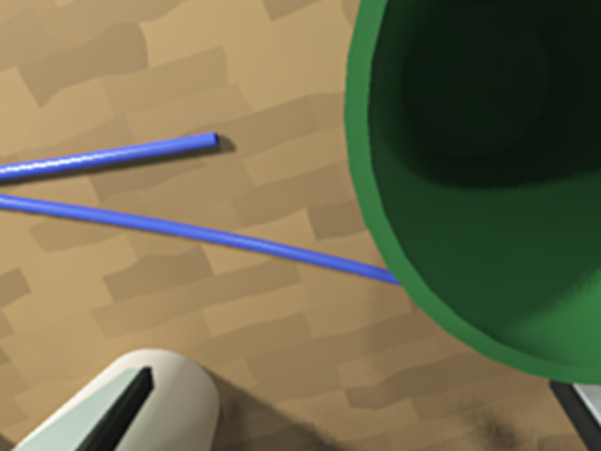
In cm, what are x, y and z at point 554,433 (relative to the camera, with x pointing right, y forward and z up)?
(11.7, 20.1, -9.6)

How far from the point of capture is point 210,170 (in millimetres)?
182

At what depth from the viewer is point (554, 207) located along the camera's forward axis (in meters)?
0.114

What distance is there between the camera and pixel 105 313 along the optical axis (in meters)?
0.208

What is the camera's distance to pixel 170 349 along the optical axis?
211 millimetres

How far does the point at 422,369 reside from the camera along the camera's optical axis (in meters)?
0.199

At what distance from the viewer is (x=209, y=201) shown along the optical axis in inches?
7.32

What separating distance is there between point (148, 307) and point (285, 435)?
8.5 cm

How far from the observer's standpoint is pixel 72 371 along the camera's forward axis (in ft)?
0.723

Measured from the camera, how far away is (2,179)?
0.637 feet

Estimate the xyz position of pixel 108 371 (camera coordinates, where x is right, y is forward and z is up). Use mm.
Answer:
(-76, 200, -58)

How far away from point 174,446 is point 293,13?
0.154 meters

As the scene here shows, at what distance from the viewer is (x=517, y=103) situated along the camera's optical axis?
154 mm

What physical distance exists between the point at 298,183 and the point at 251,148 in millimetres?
22

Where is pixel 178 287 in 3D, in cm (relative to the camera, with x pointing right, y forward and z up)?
(-4.9, 20.0, -2.5)
